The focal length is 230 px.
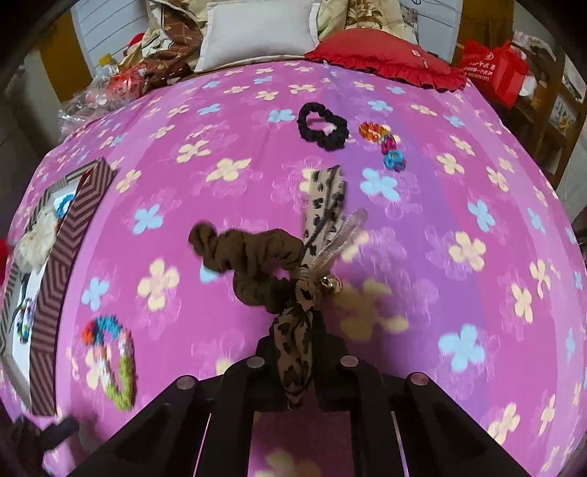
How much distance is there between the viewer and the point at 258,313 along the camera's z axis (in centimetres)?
13.9

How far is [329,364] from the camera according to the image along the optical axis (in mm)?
78

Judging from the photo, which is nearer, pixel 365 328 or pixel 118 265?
pixel 365 328

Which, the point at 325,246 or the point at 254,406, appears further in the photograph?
the point at 325,246

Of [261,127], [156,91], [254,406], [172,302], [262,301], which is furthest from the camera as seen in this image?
[156,91]

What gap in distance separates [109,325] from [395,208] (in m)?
0.258

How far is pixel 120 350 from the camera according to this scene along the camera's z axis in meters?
0.119

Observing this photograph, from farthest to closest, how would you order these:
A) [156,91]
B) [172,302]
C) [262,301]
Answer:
[156,91]
[172,302]
[262,301]

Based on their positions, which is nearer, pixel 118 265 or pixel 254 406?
pixel 254 406

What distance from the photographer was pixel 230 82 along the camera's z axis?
33.2 centimetres

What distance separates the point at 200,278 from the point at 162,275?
3.6 centimetres

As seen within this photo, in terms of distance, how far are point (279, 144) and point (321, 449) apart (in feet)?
0.858

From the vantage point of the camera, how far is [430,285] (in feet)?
0.461

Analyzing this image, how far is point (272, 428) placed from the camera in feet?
0.351

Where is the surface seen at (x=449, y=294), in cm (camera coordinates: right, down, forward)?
(11.2, 2.5, 13.6)

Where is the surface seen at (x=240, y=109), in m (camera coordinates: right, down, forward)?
(-0.078, -0.215, 0.263)

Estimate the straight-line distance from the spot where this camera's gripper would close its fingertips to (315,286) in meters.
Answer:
0.024

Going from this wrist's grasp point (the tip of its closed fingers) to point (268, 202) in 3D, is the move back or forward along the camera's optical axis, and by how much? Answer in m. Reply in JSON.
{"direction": "forward", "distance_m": 0.049}

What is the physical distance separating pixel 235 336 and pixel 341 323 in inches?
2.63

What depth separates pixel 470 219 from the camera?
0.539 ft

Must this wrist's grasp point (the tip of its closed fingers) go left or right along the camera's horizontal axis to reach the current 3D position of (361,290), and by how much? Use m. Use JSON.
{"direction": "right", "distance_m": 0.042}

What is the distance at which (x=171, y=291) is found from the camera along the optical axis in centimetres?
14.9

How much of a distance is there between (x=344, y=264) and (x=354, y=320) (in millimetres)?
39

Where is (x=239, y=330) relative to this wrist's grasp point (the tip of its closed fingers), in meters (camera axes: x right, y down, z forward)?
(-0.037, 0.008, 0.006)

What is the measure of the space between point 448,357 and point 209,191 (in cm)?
23.4

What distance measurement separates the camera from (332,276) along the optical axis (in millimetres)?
144

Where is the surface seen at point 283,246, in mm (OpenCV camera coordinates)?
(-7, -8, 121)
